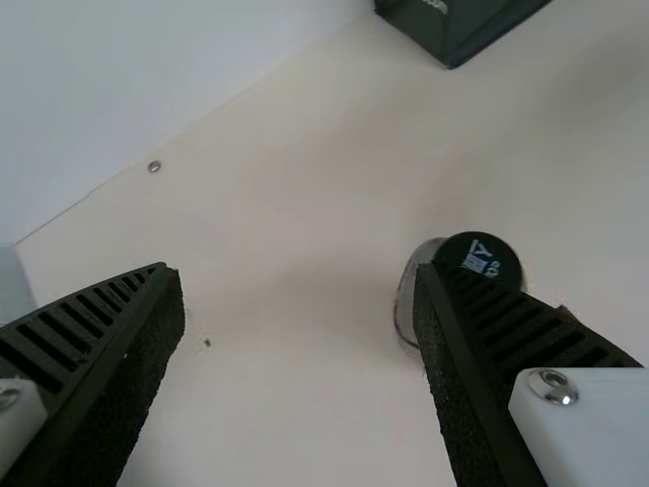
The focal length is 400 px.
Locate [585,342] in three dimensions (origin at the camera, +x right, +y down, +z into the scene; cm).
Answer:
(5.4, 2.2, 8.1)

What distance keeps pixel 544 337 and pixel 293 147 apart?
356 mm

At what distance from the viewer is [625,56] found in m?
0.392

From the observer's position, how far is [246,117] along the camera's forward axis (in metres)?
0.435

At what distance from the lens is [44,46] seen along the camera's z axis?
1.014ft

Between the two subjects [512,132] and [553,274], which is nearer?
[553,274]

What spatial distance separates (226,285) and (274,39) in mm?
267

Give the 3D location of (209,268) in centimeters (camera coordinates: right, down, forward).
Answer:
(-10.9, 2.9, 37.5)

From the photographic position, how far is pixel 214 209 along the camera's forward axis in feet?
1.304

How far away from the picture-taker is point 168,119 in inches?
16.53

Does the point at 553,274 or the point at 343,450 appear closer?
the point at 343,450

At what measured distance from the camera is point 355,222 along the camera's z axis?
1.211ft

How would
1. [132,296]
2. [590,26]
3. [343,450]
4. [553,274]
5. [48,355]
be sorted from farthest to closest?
[590,26] > [553,274] > [343,450] > [132,296] > [48,355]

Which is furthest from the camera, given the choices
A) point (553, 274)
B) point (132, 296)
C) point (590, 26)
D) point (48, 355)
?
point (590, 26)

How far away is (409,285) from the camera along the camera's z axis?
20.7cm

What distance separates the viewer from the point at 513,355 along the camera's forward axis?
0.081 metres

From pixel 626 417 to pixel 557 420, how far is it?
1.1cm

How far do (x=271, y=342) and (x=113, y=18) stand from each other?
300mm

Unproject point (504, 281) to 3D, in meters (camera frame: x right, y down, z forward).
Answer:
(0.076, 0.019, 0.167)

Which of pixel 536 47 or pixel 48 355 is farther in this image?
pixel 536 47

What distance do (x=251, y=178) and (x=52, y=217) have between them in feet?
0.733

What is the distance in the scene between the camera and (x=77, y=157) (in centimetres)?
39.1

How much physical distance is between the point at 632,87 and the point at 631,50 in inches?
1.86
